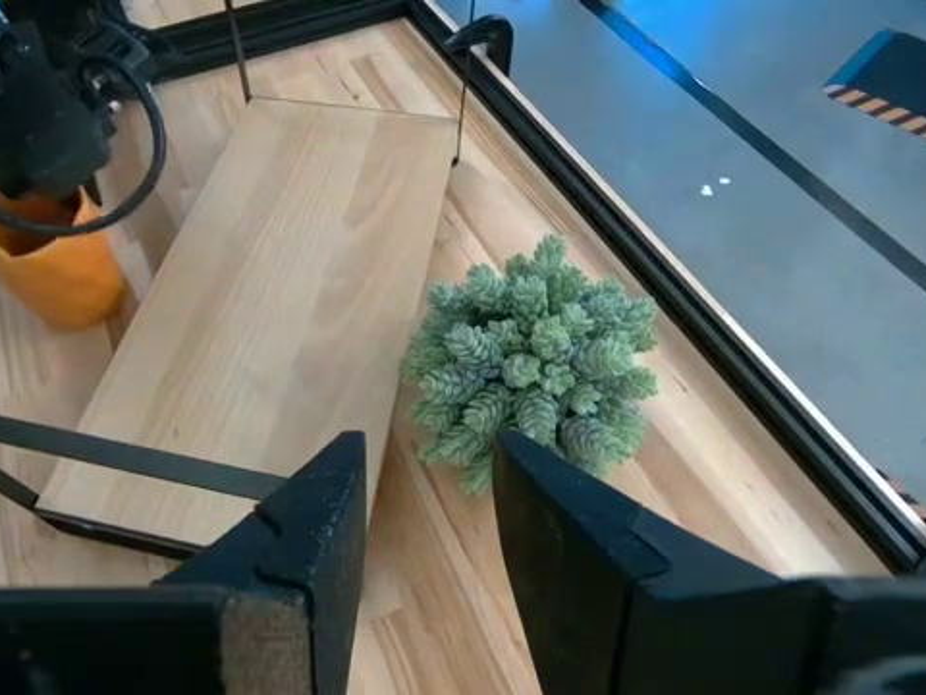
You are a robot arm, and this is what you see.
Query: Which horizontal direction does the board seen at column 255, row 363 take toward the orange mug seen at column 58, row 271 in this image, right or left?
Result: Left.
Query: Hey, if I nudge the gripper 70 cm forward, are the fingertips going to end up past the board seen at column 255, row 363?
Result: Yes.
